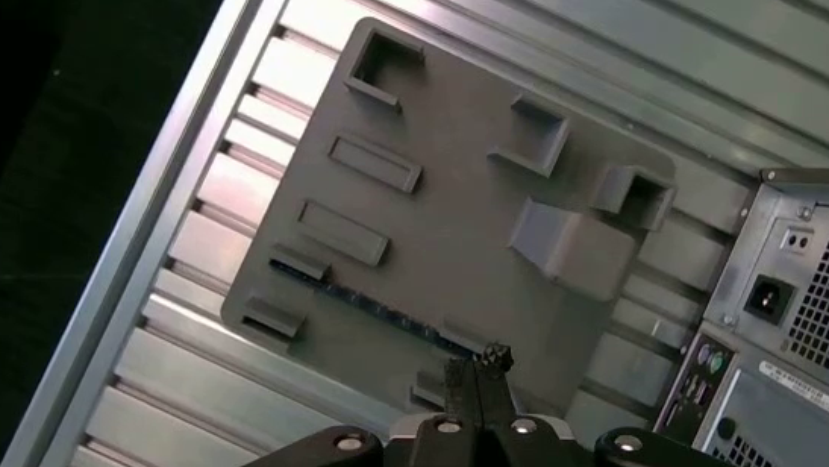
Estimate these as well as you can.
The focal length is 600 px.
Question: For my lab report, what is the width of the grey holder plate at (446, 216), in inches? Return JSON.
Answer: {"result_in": 8.4}

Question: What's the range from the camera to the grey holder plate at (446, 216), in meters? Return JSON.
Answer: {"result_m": 0.366}

